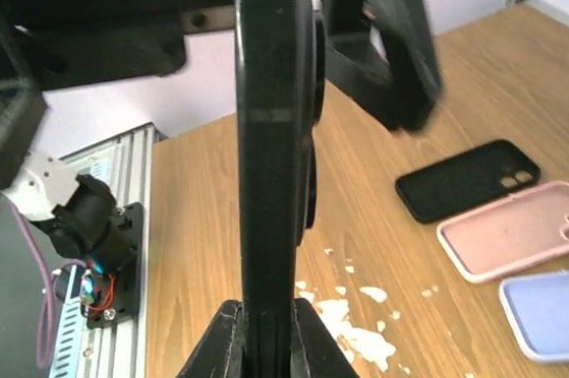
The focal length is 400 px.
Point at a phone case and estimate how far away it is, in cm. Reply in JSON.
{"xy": [495, 169], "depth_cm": 47.2}
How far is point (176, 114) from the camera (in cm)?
78.4
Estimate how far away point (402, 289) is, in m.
0.416
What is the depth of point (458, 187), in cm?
47.1
